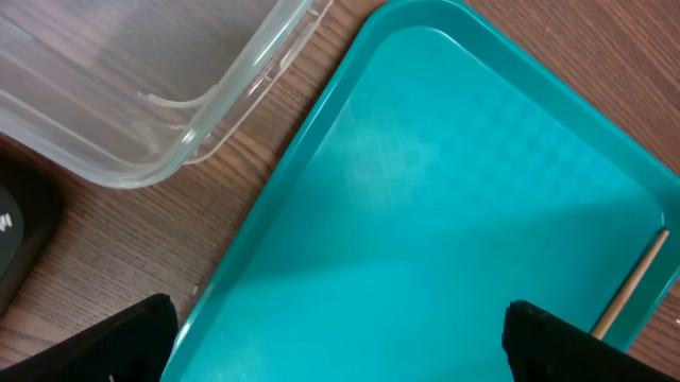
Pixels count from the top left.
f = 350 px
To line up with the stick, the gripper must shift right.
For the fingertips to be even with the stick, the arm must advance fourteen centimetres.
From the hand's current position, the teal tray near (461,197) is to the right.
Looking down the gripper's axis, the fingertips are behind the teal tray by fourteen centimetres.
